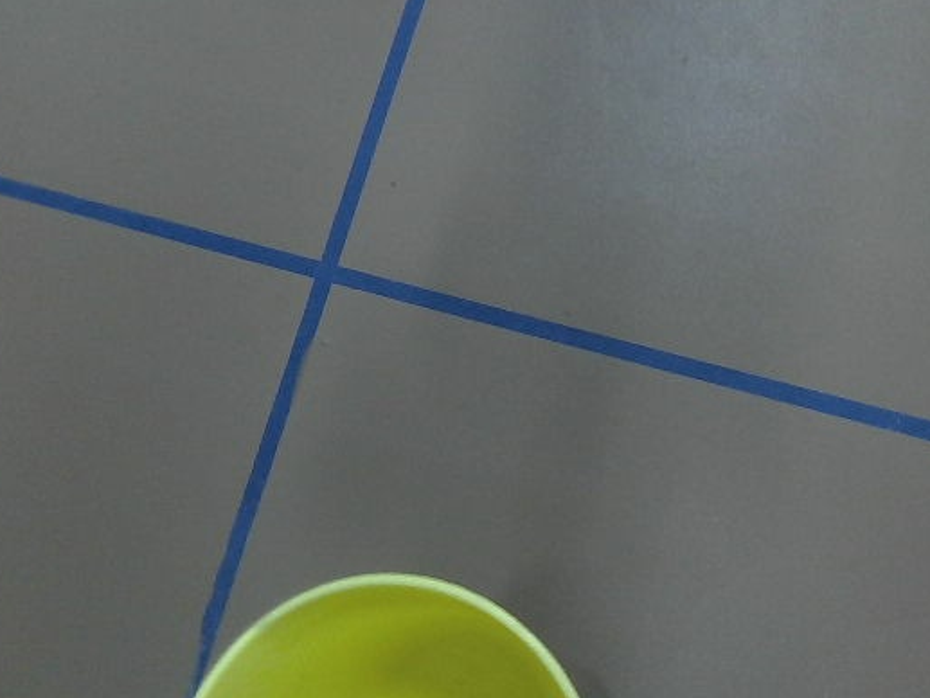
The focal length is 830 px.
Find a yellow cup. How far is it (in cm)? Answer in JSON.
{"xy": [373, 666], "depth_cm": 19.9}
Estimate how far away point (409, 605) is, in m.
0.178
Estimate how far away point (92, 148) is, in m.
0.470
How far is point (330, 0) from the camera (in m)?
0.474
